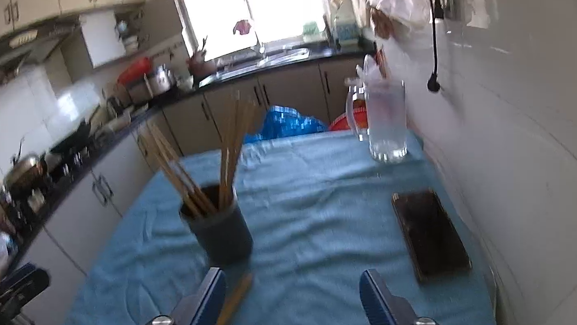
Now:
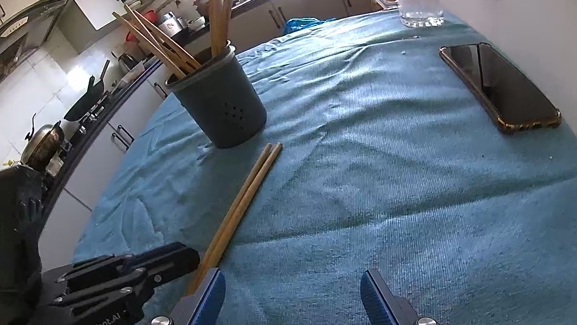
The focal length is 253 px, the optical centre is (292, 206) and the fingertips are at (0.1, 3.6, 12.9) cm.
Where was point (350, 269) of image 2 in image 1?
out of view
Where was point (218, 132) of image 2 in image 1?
[215, 253]
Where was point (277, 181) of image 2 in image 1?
[262, 306]
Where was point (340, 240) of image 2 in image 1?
out of view
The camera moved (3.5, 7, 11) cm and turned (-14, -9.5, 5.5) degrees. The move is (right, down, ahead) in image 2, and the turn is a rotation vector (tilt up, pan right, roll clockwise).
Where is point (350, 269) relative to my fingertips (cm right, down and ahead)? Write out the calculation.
In image 1: out of view, so can't triangulate
Estimated depth ≈ 14.2 cm
Right of the camera ≈ 3.4 cm
Down from the camera ≈ 3.7 cm
Offset = (right, down, depth) − fingertips = (3.4, 3.7, 14.2) − (0.1, 3.6, 12.9) = (3.3, 0.1, 1.3) cm
Is that point where the fingertips would close? maybe
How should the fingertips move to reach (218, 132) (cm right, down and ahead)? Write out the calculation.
In image 1: (215, 253)
Lens distortion: too large to triangulate
Estimated depth ≈ 25.7 cm
Right of the camera ≈ -7.9 cm
Down from the camera ≈ -8.0 cm
Offset = (right, down, depth) − fingertips = (-7.9, -8.0, 25.7) − (0.1, 3.6, 12.9) = (-8.0, -11.6, 12.8) cm
Is that point where the fingertips would close? no
